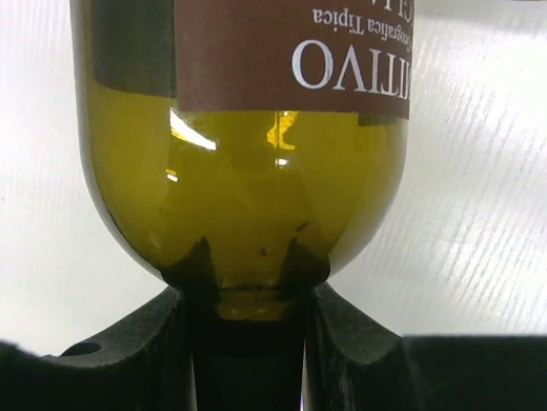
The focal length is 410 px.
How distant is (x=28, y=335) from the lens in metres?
0.243

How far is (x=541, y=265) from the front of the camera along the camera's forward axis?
0.177 meters

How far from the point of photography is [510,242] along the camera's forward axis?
0.177 meters

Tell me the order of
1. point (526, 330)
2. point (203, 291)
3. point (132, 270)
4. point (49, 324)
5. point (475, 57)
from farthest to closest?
1. point (49, 324)
2. point (132, 270)
3. point (526, 330)
4. point (475, 57)
5. point (203, 291)

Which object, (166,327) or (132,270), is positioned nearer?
(166,327)

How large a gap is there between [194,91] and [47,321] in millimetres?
217

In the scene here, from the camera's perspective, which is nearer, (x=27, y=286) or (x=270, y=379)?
(x=270, y=379)

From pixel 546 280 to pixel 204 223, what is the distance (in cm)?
16.5

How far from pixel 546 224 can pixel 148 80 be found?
0.170m

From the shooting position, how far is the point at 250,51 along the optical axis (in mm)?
76

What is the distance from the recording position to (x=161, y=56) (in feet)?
0.257

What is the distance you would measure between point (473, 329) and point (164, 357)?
160 mm

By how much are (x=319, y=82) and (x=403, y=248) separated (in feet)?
0.409

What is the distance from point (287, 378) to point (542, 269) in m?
0.135

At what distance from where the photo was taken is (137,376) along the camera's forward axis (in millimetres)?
66

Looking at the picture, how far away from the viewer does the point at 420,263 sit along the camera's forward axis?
0.187 metres

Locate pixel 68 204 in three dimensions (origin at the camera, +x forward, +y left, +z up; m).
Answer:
(0.215, 0.107, 0.000)

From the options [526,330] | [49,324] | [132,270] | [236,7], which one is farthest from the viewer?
[49,324]

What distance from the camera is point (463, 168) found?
0.174 m

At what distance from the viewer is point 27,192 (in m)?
0.218

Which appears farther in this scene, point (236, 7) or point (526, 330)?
point (526, 330)

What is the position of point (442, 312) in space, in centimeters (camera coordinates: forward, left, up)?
(19.1, -7.9, -5.0)

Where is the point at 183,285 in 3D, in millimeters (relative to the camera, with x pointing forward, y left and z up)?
(96, 21, -19)
